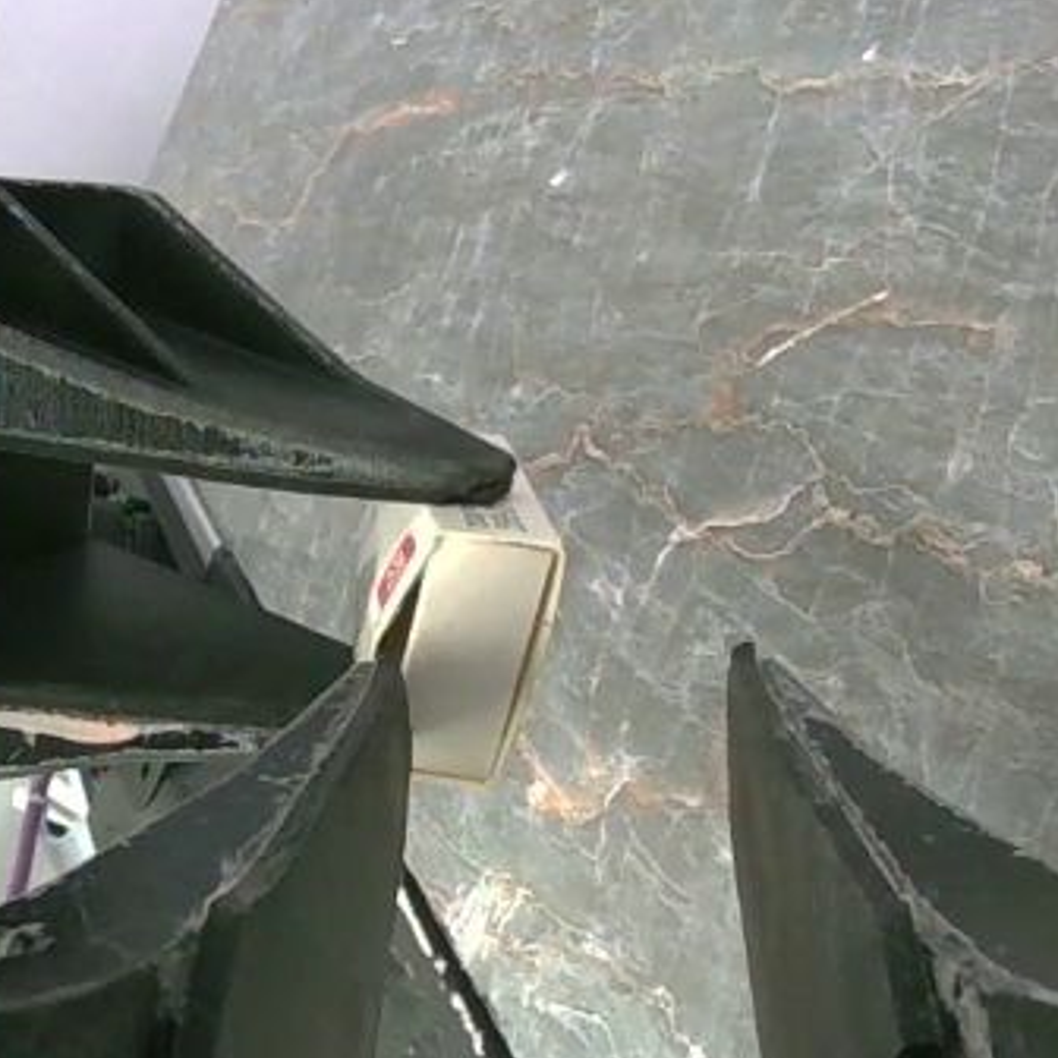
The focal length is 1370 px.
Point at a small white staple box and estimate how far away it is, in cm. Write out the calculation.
Position in the image: (470, 562)
Opposite edges: (430, 772), (474, 508)
Size in pixels = sqrt((474 - 430)**2 + (772 - 508)**2) = 268 px
Real size ~ 3.1 cm
Depth = focal length * real size / size in pixels = 1370 * 3.1 / 268 = 15.8 cm
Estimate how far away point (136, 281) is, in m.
0.193
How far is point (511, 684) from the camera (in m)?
0.155
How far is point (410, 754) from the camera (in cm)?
14.5
